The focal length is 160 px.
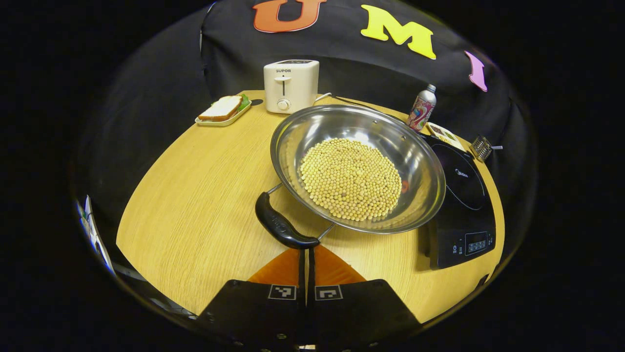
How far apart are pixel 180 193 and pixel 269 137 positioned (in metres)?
0.216

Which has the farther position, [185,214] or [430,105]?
[430,105]

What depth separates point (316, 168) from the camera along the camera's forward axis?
24.5 cm

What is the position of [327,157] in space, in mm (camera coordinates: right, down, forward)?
(27, -41, 258)

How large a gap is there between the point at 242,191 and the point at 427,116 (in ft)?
1.697

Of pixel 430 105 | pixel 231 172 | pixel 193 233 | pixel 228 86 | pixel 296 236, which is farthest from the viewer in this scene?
pixel 228 86

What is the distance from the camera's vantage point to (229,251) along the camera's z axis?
15.9 cm

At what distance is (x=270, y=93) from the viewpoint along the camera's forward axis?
12.40 inches

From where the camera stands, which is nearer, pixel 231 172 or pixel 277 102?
pixel 231 172

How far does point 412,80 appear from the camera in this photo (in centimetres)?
44.9

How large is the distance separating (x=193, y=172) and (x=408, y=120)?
0.588 m

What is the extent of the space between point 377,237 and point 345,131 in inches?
8.63

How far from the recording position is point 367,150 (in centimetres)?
27.5

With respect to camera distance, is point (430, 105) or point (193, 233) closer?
point (193, 233)

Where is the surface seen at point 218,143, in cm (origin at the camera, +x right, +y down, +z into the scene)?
(-20.2, -8.6, 28.7)

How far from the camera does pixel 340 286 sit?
6.7cm

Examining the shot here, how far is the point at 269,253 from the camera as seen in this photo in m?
0.164

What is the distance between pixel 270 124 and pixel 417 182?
13.05 inches

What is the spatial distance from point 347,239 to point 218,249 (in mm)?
170

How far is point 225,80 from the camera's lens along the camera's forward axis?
50.1 centimetres

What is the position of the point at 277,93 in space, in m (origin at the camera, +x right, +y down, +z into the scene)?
(-0.079, -0.228, 0.311)

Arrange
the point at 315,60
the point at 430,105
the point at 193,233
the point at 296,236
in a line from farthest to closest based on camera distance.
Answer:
the point at 315,60, the point at 430,105, the point at 193,233, the point at 296,236

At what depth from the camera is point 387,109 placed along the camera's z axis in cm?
47.7
